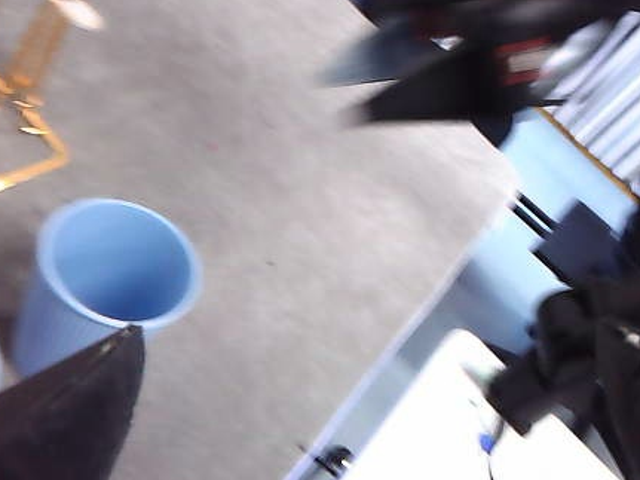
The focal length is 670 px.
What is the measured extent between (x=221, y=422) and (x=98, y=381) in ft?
1.195

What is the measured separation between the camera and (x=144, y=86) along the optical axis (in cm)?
63.5

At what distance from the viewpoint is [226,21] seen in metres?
0.782

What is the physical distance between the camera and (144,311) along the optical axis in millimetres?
429

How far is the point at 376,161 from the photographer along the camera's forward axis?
767 millimetres

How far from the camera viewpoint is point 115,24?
26.26 inches

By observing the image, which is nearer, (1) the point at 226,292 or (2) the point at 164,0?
(1) the point at 226,292

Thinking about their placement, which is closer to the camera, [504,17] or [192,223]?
[504,17]

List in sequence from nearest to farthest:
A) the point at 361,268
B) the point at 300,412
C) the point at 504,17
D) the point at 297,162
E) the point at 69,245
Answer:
the point at 504,17 < the point at 69,245 < the point at 300,412 < the point at 361,268 < the point at 297,162

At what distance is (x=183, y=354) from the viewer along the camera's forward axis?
1.582 ft

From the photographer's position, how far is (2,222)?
0.473m

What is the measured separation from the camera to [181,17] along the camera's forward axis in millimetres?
736

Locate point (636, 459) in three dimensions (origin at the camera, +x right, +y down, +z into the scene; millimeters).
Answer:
(55, 38, 116)

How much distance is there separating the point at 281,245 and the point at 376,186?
18.0cm

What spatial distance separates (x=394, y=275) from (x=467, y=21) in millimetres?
405

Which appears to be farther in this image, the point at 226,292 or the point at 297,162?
the point at 297,162

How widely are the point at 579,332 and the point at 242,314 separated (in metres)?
0.281

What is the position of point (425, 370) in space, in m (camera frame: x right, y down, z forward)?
(0.095, 0.118, 0.608)

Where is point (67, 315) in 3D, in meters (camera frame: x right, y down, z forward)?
(-0.129, 0.038, 0.360)

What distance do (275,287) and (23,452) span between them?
467 millimetres

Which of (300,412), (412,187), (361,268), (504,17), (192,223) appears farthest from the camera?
(412,187)

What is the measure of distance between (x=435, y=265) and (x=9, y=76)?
1.402ft

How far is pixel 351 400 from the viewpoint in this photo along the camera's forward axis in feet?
1.768
